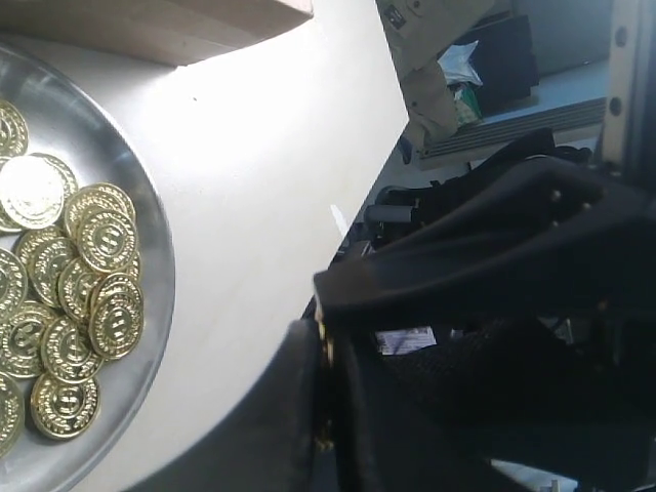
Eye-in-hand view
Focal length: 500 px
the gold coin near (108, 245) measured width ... 31 mm
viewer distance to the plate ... 262 mm
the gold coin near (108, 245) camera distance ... 268 mm
